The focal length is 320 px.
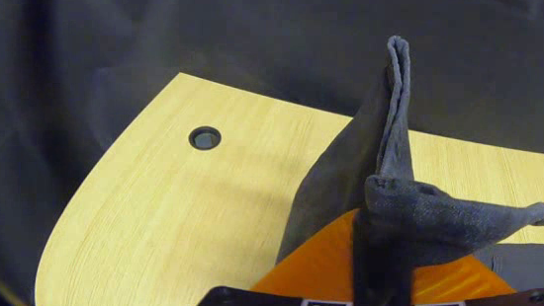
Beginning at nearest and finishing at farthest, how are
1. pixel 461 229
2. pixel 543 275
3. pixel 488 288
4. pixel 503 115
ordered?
pixel 488 288
pixel 461 229
pixel 543 275
pixel 503 115

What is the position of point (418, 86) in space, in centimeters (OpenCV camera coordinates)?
(25.1, -12.7, 48.8)

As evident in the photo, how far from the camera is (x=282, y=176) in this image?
0.49m

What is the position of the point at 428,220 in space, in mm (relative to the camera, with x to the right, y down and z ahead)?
(61, 35, 118)

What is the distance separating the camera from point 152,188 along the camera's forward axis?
47.0cm

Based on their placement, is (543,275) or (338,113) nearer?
(543,275)

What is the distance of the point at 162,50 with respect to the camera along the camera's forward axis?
637mm

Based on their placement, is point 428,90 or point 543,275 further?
point 428,90

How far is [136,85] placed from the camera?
27.20 inches

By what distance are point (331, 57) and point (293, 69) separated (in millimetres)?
85

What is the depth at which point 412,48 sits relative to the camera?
17.00 inches

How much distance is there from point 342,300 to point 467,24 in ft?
1.51

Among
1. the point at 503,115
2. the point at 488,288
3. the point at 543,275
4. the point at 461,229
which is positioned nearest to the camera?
the point at 488,288

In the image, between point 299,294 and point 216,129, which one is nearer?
point 299,294

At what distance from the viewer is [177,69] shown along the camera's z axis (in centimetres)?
68.7

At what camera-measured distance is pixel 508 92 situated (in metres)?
0.43

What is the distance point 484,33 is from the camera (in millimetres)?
359

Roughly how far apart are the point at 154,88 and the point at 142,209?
0.38 meters

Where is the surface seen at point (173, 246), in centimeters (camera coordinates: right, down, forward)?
(-14.5, 14.9, 41.1)

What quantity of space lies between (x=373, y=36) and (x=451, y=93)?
18.6 cm

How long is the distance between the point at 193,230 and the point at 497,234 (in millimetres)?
389

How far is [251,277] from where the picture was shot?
38.7 cm

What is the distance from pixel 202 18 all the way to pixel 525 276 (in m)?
0.74
